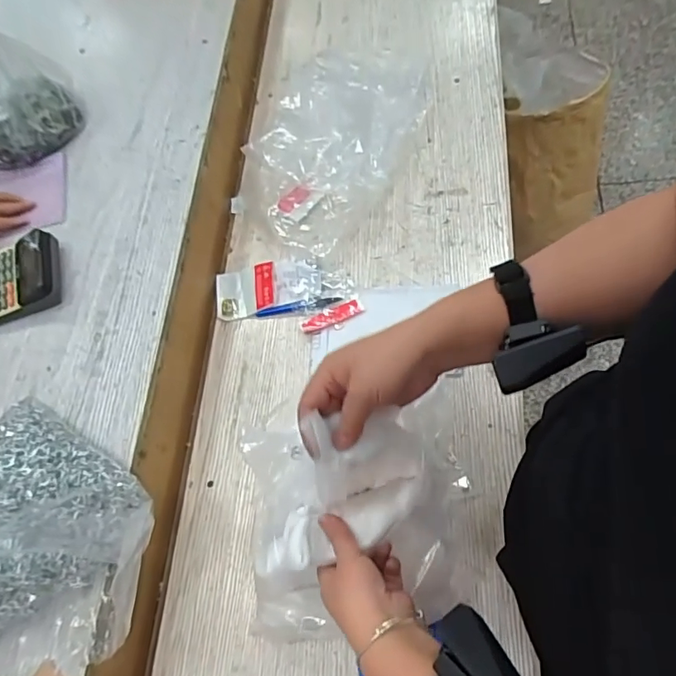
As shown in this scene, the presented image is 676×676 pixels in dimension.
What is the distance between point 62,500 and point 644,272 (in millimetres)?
576

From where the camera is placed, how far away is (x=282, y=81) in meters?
0.98

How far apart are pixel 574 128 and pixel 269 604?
1.01 m

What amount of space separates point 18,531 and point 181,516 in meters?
0.18

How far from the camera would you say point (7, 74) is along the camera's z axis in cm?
77.8

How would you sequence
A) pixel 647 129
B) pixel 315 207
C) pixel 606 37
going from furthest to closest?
pixel 606 37
pixel 647 129
pixel 315 207

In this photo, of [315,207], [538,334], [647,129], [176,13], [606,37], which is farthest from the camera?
[606,37]

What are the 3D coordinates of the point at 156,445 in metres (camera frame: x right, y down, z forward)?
(-0.213, 0.130, 0.618)

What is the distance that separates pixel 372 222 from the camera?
0.81 m

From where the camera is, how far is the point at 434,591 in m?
0.52

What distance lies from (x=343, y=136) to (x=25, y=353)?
1.727 feet

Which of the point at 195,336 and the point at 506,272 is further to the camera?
the point at 195,336

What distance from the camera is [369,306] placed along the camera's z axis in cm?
72.5

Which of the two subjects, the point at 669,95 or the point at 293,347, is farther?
the point at 669,95

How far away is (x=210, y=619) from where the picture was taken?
23.04 inches

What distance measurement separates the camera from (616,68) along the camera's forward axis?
1877mm

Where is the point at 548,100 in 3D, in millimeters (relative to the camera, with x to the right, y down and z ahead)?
(451, -500, 1108)

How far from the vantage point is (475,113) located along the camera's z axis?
845mm

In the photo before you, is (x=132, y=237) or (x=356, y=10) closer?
(x=132, y=237)

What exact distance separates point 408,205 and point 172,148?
1.178 ft

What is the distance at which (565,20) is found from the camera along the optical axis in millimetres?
2031

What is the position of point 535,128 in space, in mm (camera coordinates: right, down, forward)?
(384, -399, 1001)

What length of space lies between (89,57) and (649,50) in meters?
1.92
